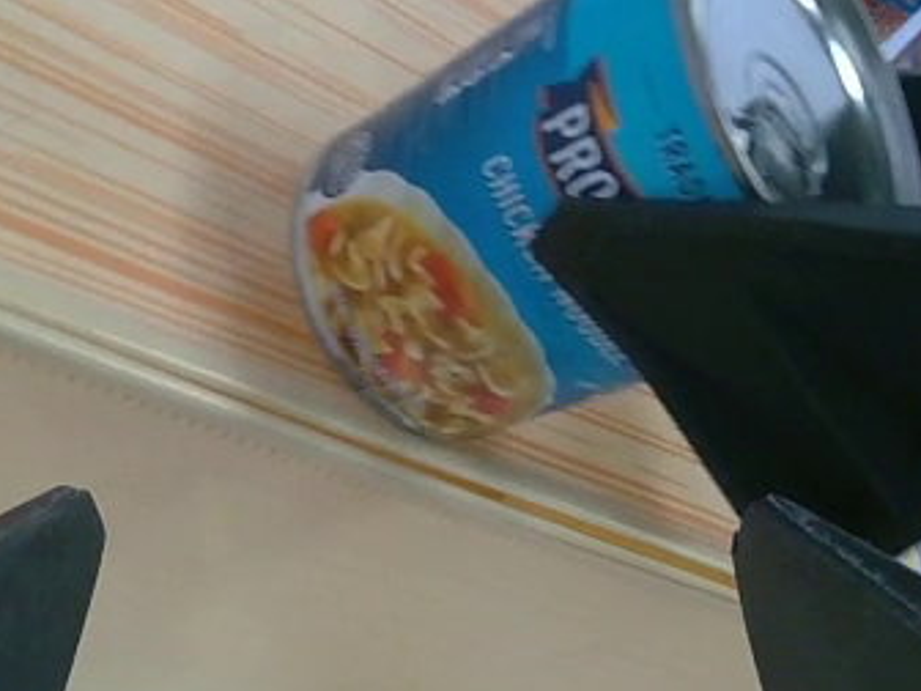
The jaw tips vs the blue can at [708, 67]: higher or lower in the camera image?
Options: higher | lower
lower
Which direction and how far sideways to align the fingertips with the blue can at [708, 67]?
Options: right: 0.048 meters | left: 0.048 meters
right: 0.048 meters
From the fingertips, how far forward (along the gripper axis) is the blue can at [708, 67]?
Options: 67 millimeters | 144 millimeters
67 millimeters
